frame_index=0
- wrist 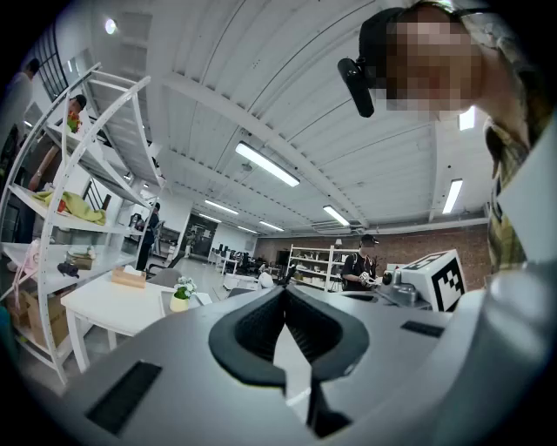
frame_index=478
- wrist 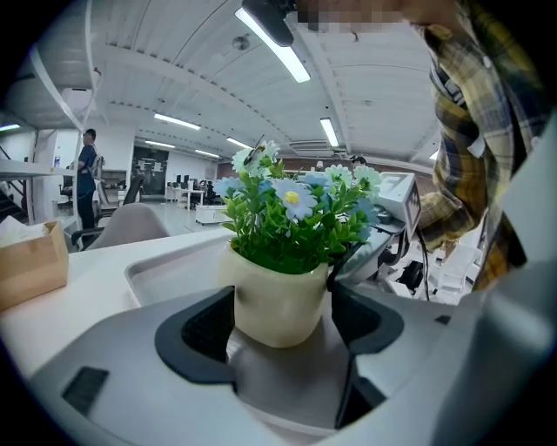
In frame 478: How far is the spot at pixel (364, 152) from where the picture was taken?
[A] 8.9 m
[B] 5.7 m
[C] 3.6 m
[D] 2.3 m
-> C
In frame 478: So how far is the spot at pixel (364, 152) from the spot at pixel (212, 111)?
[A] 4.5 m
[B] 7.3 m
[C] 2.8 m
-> A
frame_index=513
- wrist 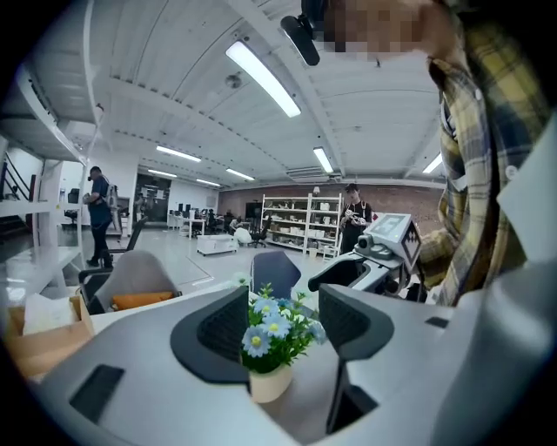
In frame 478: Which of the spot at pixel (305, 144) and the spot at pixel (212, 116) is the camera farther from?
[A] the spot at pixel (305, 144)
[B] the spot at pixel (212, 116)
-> A
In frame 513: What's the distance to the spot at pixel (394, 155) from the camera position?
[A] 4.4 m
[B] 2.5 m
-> B
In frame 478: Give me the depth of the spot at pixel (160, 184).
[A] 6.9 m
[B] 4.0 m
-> B
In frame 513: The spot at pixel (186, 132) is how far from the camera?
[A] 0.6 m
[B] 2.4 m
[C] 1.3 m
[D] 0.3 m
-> B
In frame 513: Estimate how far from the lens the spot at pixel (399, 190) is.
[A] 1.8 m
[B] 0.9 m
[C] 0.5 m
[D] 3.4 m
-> D
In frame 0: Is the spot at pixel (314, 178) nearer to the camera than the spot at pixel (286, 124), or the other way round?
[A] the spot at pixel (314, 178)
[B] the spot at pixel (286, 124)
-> B
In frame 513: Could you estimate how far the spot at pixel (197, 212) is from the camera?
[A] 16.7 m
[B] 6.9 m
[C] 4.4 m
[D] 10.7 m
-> C
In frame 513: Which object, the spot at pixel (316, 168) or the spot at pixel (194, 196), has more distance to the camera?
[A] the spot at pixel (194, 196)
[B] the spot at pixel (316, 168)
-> A
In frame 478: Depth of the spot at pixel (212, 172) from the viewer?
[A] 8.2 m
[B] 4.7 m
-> B
